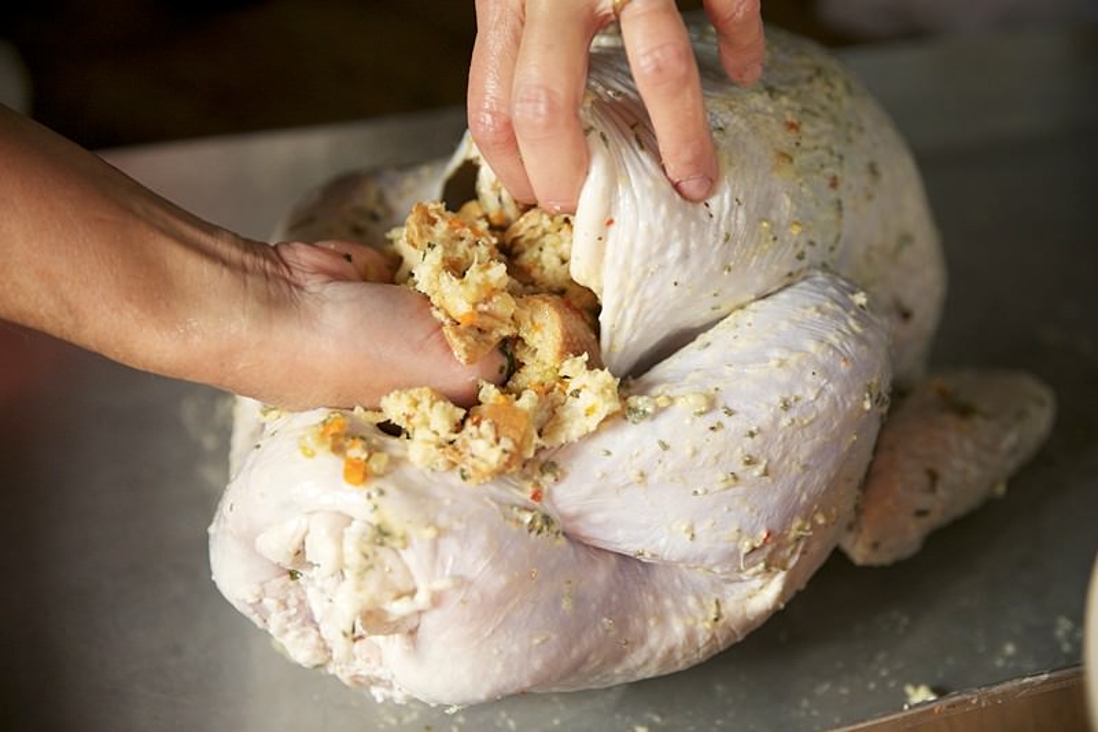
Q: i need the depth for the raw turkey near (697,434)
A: 28.8 inches
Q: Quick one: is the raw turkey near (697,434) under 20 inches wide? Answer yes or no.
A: yes
